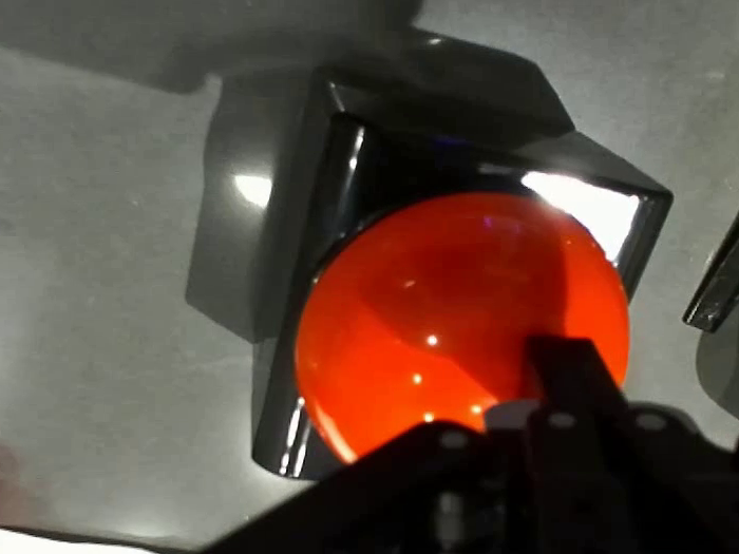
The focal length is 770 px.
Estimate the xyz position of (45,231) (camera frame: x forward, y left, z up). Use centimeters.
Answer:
(27.1, 10.8, 1.5)

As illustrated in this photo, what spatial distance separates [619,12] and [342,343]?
0.158 m

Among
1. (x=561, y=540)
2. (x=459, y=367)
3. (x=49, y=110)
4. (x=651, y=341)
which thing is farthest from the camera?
(x=651, y=341)

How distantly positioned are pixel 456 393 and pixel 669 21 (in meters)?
0.168

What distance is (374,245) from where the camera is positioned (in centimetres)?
18.2

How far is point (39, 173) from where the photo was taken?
263mm

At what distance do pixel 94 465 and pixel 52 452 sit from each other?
0.016m

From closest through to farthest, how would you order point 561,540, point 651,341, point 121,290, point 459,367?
point 561,540
point 459,367
point 121,290
point 651,341

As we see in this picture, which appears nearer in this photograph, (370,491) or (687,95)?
(370,491)

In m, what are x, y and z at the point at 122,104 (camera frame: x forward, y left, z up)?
(0.256, 0.078, 0.054)

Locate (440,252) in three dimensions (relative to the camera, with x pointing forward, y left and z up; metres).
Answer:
(0.175, -0.016, 0.005)

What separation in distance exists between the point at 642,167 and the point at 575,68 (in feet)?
0.152

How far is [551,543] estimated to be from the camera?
8.8 centimetres

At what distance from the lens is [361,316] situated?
17.6 cm

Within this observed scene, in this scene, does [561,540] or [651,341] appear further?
[651,341]

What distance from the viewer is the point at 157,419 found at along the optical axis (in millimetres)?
306

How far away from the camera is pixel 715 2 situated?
0.849 feet

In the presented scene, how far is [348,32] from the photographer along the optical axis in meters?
0.253

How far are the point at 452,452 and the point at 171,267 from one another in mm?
188

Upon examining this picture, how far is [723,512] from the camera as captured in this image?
0.093 m

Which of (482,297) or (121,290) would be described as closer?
(482,297)

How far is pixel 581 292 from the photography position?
6.94 inches

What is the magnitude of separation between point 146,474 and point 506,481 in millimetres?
231
